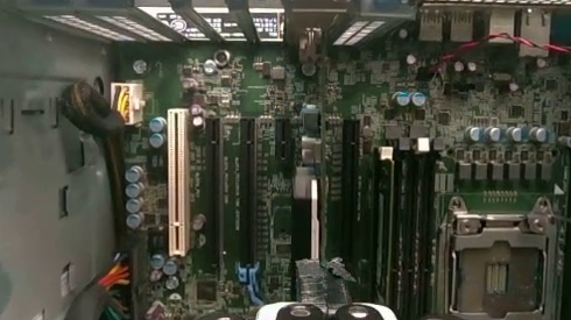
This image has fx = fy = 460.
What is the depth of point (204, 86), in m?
0.27
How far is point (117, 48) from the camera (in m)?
0.27
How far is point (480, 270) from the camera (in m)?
0.29
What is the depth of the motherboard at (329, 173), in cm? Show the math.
True size ≈ 27.6 cm
Opposite edges: (126, 164), (570, 184)
Apparent size = √((570 − 126)² + (184 − 164)²) = 444 px
Depth = focal length × true size / apparent size = 460 × 27.6 / 444 = 28.6 cm
